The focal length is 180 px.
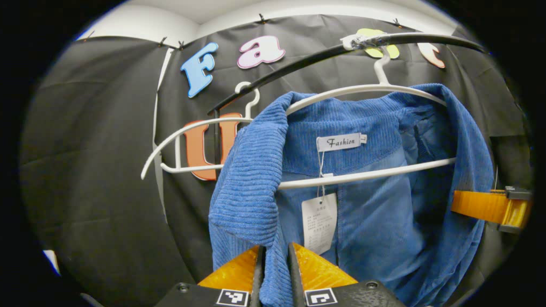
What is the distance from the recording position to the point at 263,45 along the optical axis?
25.25 inches

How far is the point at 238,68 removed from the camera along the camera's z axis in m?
0.66

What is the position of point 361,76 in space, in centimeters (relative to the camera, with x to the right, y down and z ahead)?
(33.1, -34.5, 53.4)

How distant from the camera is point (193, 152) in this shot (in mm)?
675

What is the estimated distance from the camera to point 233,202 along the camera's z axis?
0.298ft

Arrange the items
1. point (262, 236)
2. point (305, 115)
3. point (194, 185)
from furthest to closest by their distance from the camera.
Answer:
point (194, 185) → point (305, 115) → point (262, 236)

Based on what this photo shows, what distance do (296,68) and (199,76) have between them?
0.68 m

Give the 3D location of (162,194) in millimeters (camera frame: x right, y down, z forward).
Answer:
(-547, 214, 699)

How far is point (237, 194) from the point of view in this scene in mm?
94

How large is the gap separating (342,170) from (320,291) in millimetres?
128

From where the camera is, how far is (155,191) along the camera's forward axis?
2.116 feet

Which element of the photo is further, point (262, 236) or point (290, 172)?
point (290, 172)

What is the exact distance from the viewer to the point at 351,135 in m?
0.15

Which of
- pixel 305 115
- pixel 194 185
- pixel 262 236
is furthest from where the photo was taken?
pixel 194 185

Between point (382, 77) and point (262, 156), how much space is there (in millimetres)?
156

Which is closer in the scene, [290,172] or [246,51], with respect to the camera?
[290,172]

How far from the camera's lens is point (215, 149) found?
1.449ft

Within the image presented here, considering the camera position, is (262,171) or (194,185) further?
(194,185)

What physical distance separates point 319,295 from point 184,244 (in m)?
0.93

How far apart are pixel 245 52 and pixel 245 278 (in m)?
0.86

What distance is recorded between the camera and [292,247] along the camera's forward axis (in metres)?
0.11

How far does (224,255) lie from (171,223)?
806 mm

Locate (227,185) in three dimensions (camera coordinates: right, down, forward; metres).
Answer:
(-0.027, 0.021, 0.100)
